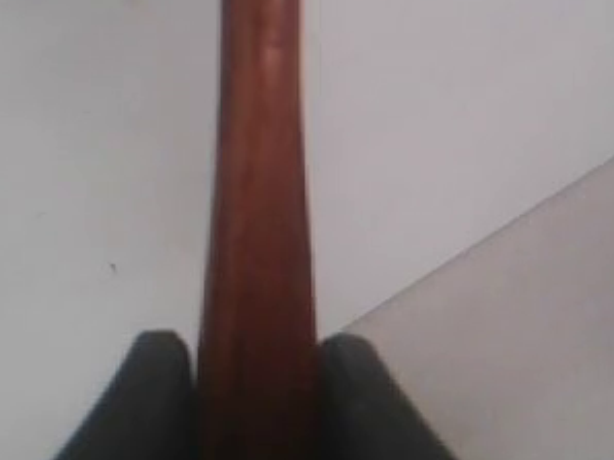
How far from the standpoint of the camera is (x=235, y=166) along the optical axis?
0.354 ft

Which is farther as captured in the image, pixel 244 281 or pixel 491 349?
pixel 491 349

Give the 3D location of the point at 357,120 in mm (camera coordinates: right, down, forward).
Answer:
(18, -40, 368)

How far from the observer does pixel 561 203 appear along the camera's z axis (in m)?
0.510

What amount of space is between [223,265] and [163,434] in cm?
1.9

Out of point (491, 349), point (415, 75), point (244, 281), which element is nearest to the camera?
point (244, 281)

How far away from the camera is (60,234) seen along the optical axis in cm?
31.7

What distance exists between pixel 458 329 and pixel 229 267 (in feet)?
1.441

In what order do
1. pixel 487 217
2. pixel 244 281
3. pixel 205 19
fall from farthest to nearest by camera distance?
pixel 487 217 → pixel 205 19 → pixel 244 281

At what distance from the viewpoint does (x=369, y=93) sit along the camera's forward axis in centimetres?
36.3

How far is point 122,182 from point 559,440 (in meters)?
0.520

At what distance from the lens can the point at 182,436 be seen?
0.367ft

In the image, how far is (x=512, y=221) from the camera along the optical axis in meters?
0.490

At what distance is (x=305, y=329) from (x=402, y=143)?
0.291 meters

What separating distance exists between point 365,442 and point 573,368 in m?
0.598

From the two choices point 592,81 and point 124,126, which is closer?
point 124,126

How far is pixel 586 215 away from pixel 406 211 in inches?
5.87

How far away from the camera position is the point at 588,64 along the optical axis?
43.7cm

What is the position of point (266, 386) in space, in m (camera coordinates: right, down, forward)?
(-0.004, 0.017, 0.109)

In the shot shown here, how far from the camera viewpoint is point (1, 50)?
0.852ft

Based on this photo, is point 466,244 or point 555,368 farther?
point 555,368

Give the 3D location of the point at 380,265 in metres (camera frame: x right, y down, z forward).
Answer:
(0.032, 0.015, 0.446)

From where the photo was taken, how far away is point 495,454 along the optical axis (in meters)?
0.695
